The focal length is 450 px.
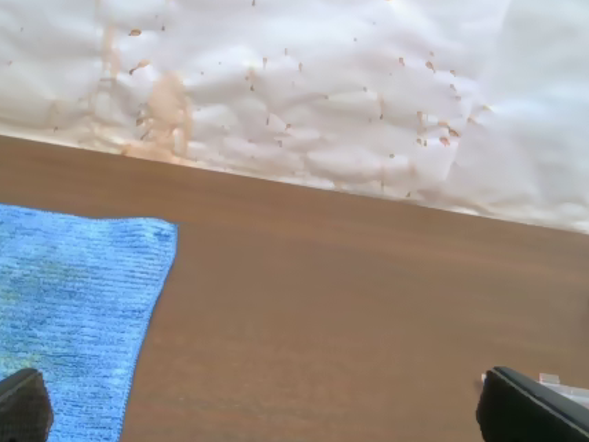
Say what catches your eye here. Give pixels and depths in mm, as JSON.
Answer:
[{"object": "wall", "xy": [303, 65], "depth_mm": 559}]

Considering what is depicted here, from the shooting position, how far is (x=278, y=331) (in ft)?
1.17

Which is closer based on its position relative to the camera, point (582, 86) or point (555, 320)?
point (555, 320)

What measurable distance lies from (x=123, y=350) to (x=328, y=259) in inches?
9.22

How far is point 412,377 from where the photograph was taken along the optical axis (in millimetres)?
349

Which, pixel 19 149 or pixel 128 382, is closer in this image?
pixel 128 382

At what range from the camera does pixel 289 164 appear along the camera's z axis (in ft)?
2.01

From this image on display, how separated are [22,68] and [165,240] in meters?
0.33

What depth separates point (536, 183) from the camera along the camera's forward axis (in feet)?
2.13

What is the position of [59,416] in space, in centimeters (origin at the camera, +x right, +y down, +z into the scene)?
(-13.8, 11.5, 24.7)

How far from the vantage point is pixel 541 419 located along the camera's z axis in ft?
0.25

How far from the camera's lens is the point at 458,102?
0.59 metres

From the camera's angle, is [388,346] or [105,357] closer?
[105,357]

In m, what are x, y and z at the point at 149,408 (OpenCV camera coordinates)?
(-0.091, 0.117, 0.268)

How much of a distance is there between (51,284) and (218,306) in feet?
0.44

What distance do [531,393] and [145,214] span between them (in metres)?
0.43

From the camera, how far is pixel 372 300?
0.42m

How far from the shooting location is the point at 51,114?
1.847 ft
